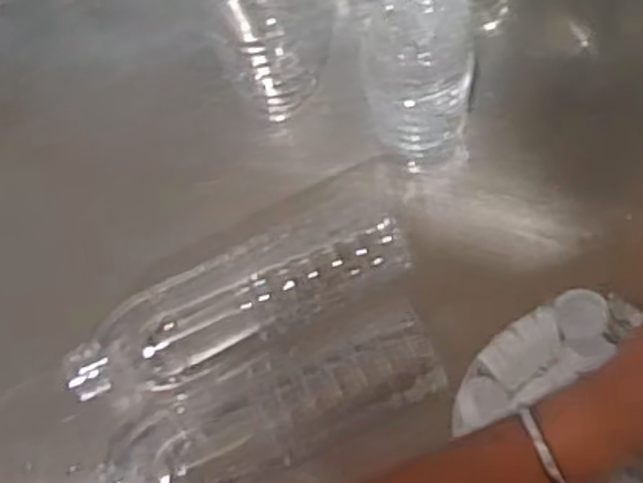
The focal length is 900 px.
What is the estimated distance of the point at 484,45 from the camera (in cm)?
60.5

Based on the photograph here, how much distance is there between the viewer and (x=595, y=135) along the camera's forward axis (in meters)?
0.613

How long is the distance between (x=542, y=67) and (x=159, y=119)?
328mm

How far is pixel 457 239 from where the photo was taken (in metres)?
0.591

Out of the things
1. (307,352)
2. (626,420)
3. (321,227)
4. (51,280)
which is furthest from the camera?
(51,280)

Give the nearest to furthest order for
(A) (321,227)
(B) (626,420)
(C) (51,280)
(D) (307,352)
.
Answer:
1. (B) (626,420)
2. (D) (307,352)
3. (A) (321,227)
4. (C) (51,280)

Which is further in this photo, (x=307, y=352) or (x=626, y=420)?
(x=307, y=352)

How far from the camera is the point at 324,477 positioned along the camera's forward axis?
547 millimetres

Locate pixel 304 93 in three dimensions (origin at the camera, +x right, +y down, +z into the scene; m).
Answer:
(-0.011, -0.101, 0.617)

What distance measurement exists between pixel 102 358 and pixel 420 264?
200 mm

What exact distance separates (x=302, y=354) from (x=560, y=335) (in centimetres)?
15.0

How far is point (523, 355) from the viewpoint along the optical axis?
51.6 cm

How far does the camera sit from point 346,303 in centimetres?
50.4

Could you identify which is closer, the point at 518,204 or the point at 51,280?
the point at 518,204

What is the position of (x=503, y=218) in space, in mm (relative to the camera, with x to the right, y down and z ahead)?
(124, -16, 604)

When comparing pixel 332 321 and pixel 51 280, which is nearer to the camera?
pixel 332 321

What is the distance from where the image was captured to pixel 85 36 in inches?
28.96

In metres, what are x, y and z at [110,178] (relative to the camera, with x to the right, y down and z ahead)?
(-0.173, -0.053, 0.770)

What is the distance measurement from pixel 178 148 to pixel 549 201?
322 millimetres

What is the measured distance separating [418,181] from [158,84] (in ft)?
0.932

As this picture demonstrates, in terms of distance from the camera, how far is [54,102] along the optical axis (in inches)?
29.63

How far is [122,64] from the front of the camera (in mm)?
755

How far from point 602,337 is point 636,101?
7.45 inches
